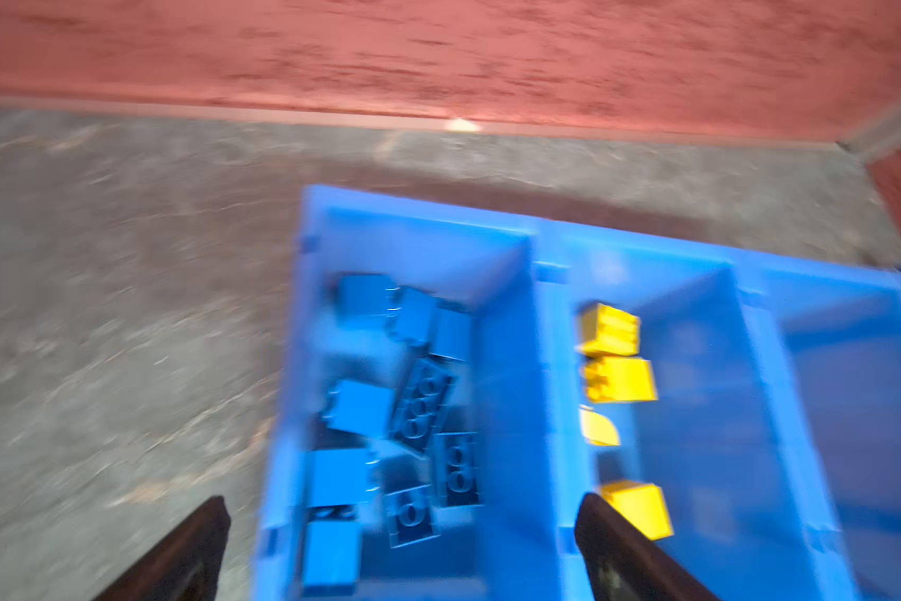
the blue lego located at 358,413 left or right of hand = Left
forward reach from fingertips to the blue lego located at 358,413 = 134 millimetres
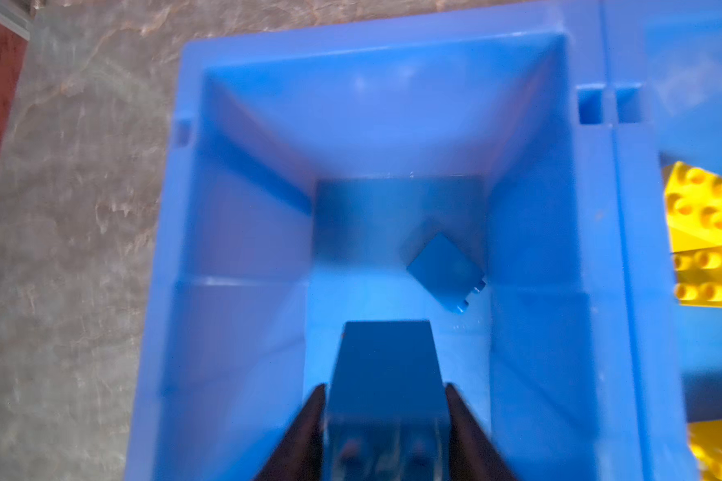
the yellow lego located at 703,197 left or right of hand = Right
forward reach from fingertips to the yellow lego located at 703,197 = 69 millimetres
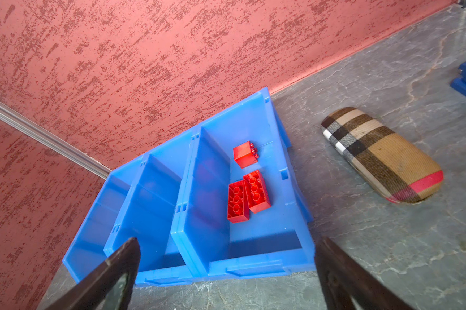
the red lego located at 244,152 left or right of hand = Right
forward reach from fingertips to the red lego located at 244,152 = 251 millimetres
